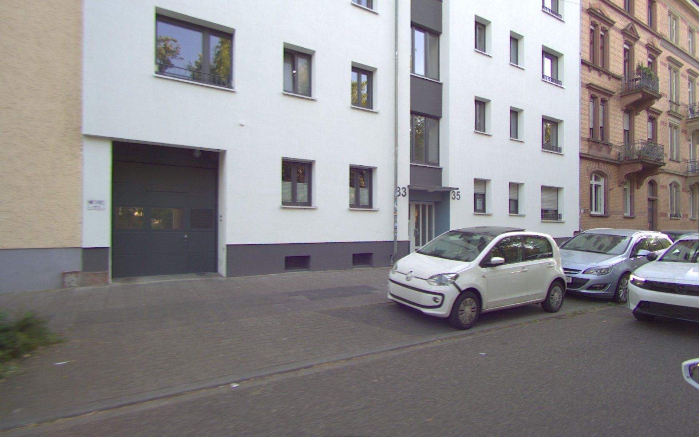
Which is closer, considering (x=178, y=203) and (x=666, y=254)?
(x=666, y=254)

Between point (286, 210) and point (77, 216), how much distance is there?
449 centimetres

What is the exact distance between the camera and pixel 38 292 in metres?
6.78

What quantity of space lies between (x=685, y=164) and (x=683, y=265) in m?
27.8

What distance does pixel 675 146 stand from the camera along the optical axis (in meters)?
24.0

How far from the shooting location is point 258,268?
9.22 meters

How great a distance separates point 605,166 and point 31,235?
23.3 meters

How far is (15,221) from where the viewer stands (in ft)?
22.5

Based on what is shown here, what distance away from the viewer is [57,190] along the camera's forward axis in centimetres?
718

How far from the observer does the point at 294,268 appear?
32.4 ft

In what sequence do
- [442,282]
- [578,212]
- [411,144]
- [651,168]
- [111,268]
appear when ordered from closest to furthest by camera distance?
[442,282] < [111,268] < [411,144] < [578,212] < [651,168]

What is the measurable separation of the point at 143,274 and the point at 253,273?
8.62 ft

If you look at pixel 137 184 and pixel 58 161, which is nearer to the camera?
pixel 58 161

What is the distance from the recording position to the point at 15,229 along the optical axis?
22.5ft

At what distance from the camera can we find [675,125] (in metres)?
24.1

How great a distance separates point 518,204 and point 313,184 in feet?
31.5

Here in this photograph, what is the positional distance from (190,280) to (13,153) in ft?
13.1

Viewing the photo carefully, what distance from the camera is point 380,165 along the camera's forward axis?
11.2m

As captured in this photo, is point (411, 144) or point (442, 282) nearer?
point (442, 282)

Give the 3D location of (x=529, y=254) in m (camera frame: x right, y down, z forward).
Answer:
(3.28, 0.58, 6.61)

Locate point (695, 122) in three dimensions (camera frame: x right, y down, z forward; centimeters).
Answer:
(2309, -639, 2408)

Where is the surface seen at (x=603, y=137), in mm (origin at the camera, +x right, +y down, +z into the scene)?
(13318, -4269, 19041)

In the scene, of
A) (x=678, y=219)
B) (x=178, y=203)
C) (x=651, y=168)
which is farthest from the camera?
(x=678, y=219)
